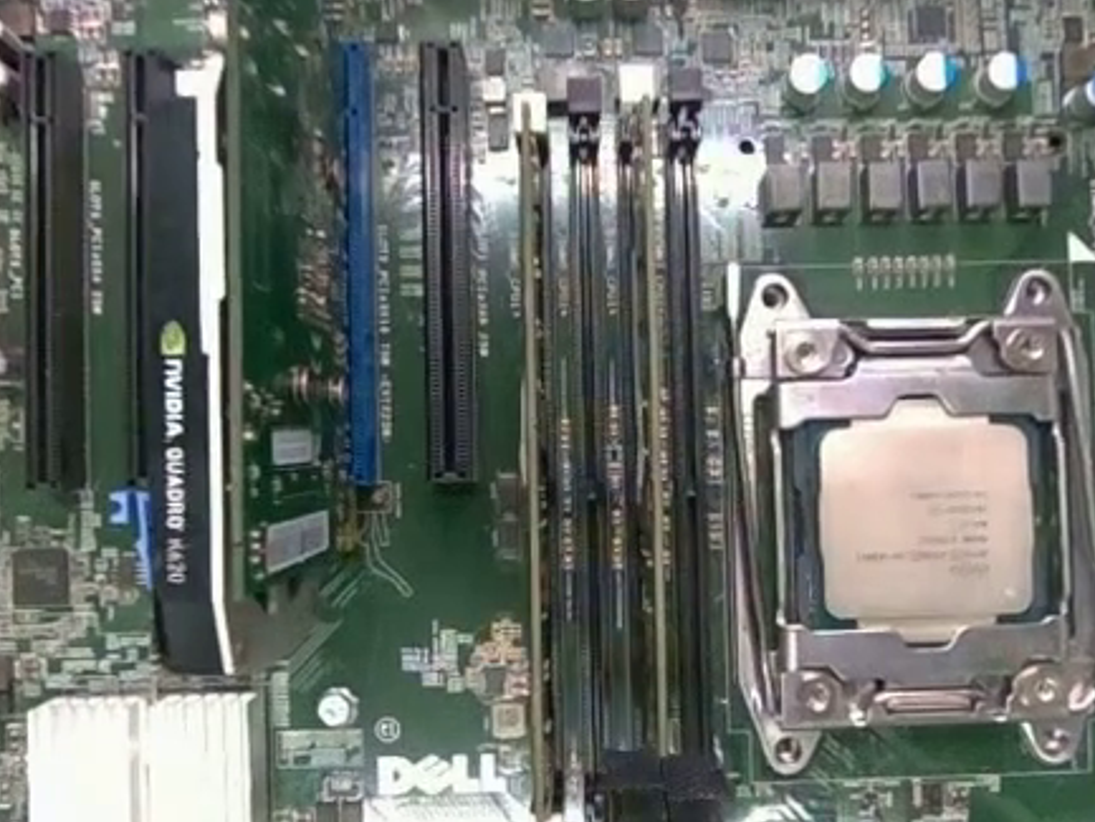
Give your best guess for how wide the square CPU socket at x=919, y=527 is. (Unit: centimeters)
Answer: Approximately 4.4 centimetres.
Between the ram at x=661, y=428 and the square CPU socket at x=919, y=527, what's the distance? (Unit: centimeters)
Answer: I get 5.6 centimetres.
